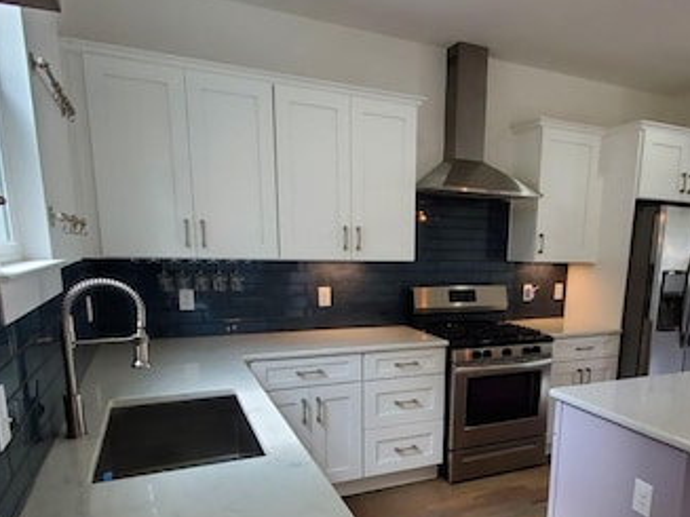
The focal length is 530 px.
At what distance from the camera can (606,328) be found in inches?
137

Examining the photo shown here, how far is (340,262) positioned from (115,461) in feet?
6.13

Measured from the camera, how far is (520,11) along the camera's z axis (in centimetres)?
300

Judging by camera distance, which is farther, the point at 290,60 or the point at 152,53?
the point at 290,60

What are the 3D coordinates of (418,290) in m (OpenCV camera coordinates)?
(0.52, 0.24, 3.50)

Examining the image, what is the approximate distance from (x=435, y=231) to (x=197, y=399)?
6.97 feet

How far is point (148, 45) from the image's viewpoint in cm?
319

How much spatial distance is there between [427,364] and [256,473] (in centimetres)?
187

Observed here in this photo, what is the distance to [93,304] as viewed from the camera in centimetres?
291

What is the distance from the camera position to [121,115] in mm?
2805

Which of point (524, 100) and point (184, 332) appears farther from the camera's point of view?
point (524, 100)

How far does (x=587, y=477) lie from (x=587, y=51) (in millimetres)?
2768

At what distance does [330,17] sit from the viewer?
335 cm

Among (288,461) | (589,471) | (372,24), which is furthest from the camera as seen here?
(372,24)

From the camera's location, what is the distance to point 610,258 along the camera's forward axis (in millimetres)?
3608

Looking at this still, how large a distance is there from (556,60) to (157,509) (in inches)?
144

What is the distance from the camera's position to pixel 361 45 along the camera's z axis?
3.51 m

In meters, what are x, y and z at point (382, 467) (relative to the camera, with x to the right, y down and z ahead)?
(0.24, 1.25, 2.96)

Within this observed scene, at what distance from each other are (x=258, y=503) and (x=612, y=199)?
3387 millimetres

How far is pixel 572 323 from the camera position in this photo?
3.76m

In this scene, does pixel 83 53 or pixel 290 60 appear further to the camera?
pixel 290 60

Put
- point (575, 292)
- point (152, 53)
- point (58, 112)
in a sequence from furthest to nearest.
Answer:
point (575, 292)
point (152, 53)
point (58, 112)

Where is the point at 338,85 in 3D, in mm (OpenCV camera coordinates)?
(12, -888, 3083)
